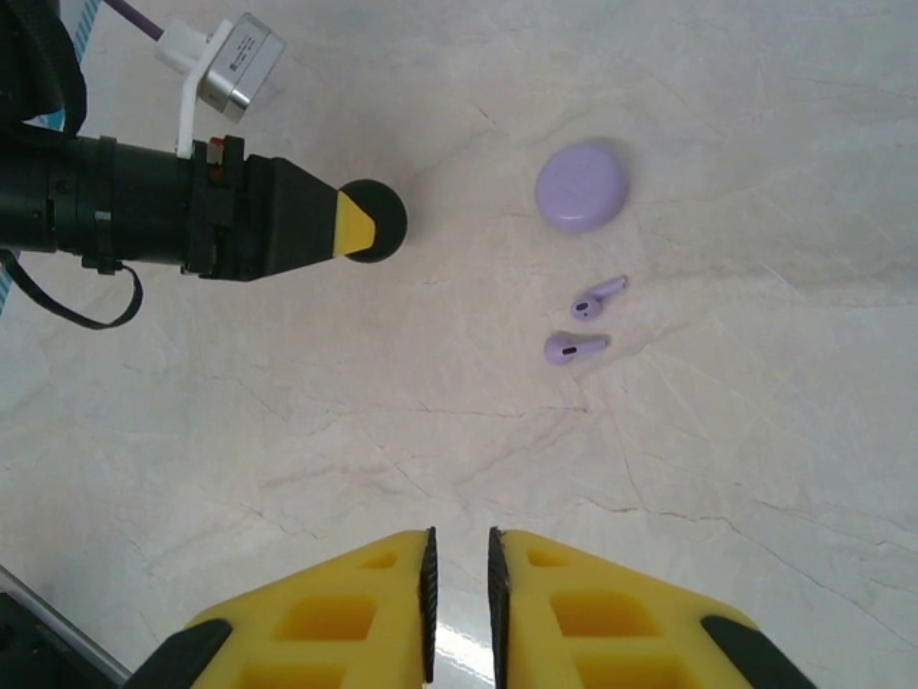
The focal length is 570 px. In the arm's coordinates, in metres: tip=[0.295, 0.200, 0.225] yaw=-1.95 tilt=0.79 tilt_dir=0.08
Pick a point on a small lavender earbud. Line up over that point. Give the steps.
Small lavender earbud: at (588, 307)
Where the gripper would land: (638, 504)
Gap right in the picture ≈ -0.014 m
Gap up in the picture ≈ 0.101 m
Picture right, in the arm's axes = (cos(yaw), sin(yaw)) = (cos(-1.95), sin(-1.95)) = (-0.370, -0.929)
Picture up, in the arm's axes = (-sin(yaw), cos(yaw)) = (0.929, -0.370)
Move = gap right × picture right + gap up × picture up = -0.014 × (-0.370, -0.929) + 0.101 × (0.929, -0.370) = (0.099, -0.024) m
Target = tip + move = (0.295, 0.200) + (0.099, -0.024) = (0.394, 0.176) m
Distance to move = √(0.099² + (-0.024)²) = 0.102 m
Lined up to begin with (within 0.02 m)? 0.102 ≥ 0.02, so no
